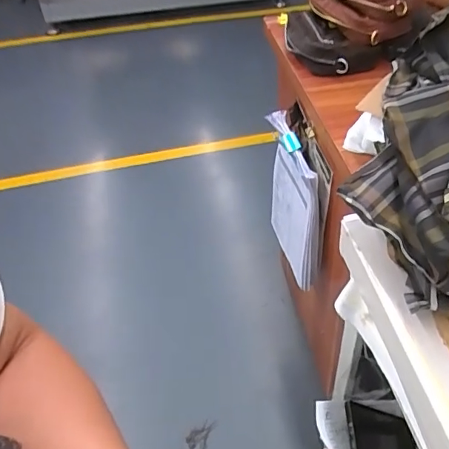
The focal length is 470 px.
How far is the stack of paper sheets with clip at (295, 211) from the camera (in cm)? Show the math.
Endpoints: (285, 113), (294, 278)
Physical span ≈ 33.4 cm
Span in pixels = √((294 − 285)² + (278 − 113)²) = 165 px
Distance from the camera = focal length × physical span ÷ span in pixels = 470 × 33.4 ÷ 165 = 95.1 cm
